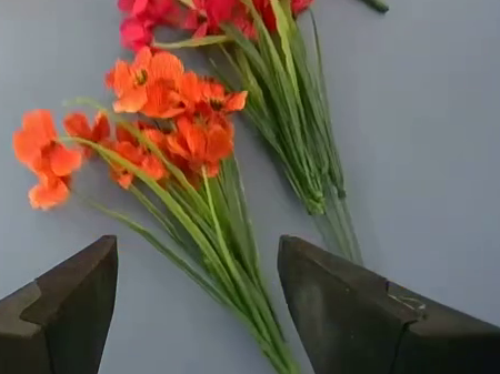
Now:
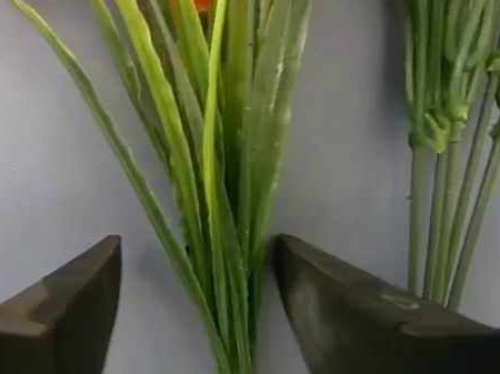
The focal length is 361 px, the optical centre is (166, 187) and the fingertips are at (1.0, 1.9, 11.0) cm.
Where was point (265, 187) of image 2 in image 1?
[253, 255]
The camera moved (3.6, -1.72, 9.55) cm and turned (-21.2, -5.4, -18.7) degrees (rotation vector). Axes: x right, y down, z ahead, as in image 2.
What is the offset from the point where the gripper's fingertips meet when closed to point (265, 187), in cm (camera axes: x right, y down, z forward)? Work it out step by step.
Same point in image 1: (253, 255)
Lens distortion: small
With the camera's turn undone = (253, 255) rotated by (21.2, 5.4, 18.7) degrees = (283, 153)
Parallax in y = 153 − 187 = -34 px
Pixels from centre = 153 − 187 = -34 px
Depth = (focal length × move down − pixels from centre × move ahead) / parallax = (361 × (-1.72) − (-34) × 9.55) / (-34) = (-620.92 − (-324.7)) / (-34) = -296.22 / (-34) = 8.7 cm
Right of the camera = (x − centre x) × depth / focal length = (265 − 166) × 8.7 / 361 = 2.4 cm
Down from the camera = (y − centre y) × depth / focal length = (187 − 187) × 8.7 / 361 = 0.0 cm
From the fingertips = (right, down, depth) − fingertips = (2.4, 0.0, 8.7) − (1.0, 1.9, 11.0) = (1.4, -1.9, -2.3) cm
Between the fingers? no
